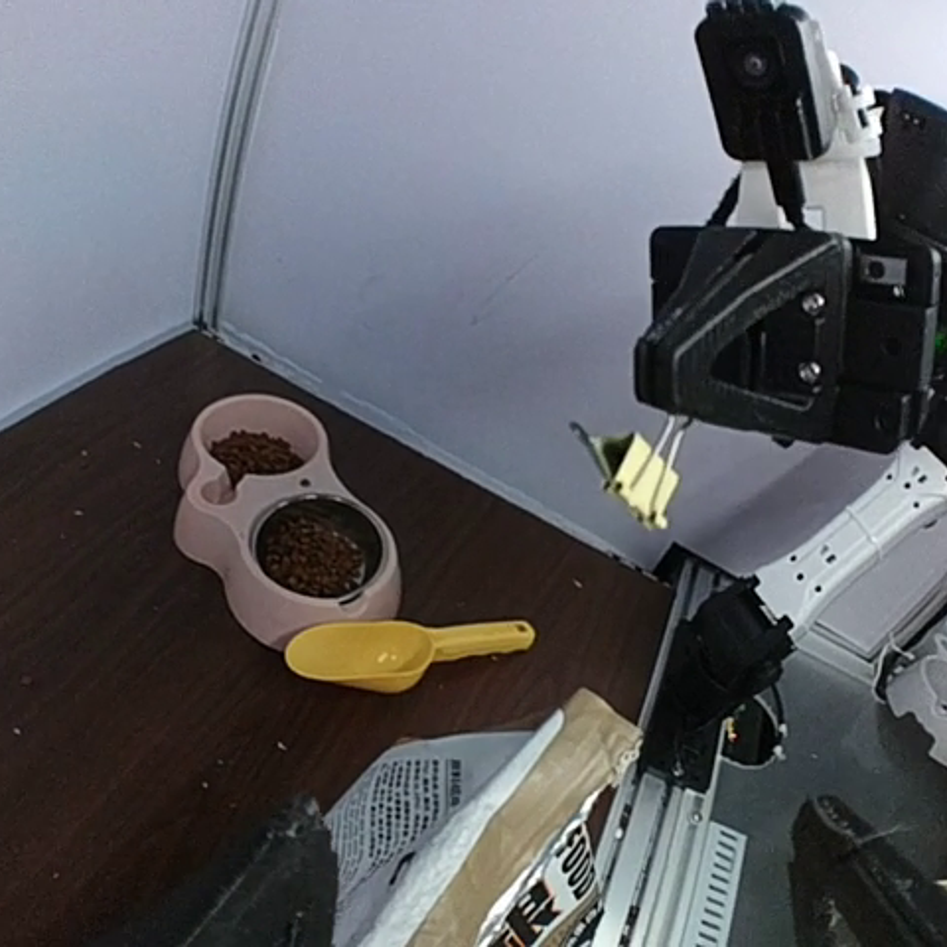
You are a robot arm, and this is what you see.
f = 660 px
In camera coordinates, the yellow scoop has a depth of 49.3 cm.
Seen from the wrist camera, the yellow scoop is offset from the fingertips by 14.9 cm to the left.
